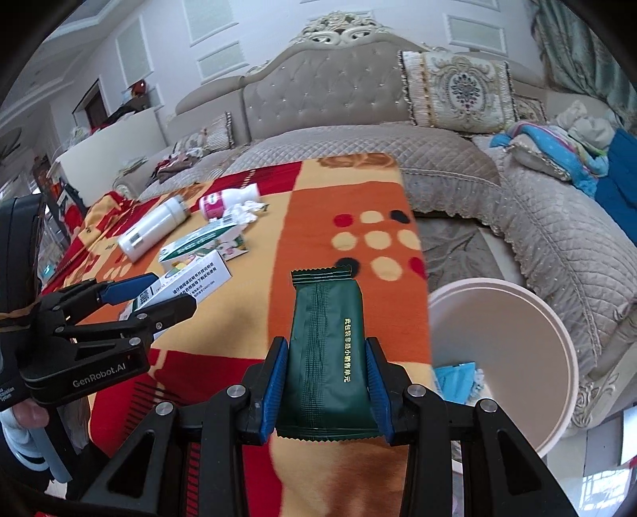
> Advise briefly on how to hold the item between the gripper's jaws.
Grip its sides gently, without crushing it
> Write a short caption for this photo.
Robot gripper in a living room
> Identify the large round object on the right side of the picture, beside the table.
It is a pale, open bin or bucket with some litter inside.
> Say the depth of the point at (308, 463). (in mm) Return JSON.
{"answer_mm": 131}
